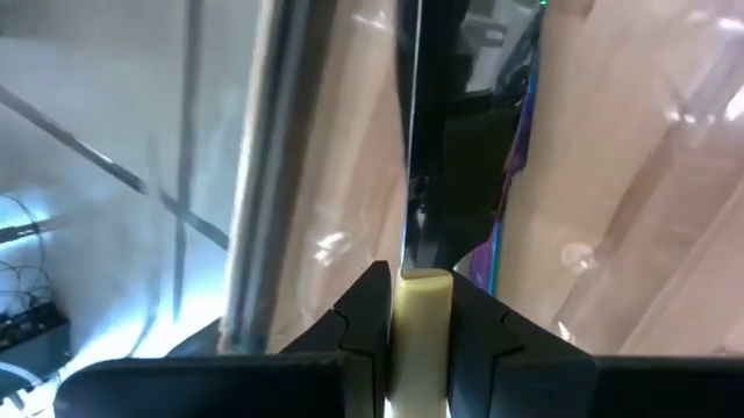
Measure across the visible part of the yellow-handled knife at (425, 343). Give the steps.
True size ≈ 1.2 cm
Edges: (392, 342), (448, 345)
Size in pixels = √((448 − 392)² + (345 − 342)²) = 56 px
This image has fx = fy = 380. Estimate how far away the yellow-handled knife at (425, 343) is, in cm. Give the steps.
Depth = focal length × true size ÷ size in pixels = 380 × 1.2 ÷ 56 = 8.1 cm
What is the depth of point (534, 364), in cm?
4.9
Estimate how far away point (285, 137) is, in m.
0.18
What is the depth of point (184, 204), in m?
1.65
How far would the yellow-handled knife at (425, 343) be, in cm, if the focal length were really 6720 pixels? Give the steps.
Depth = focal length × true size ÷ size in pixels = 6720 × 1.2 ÷ 56 = 144.0 cm
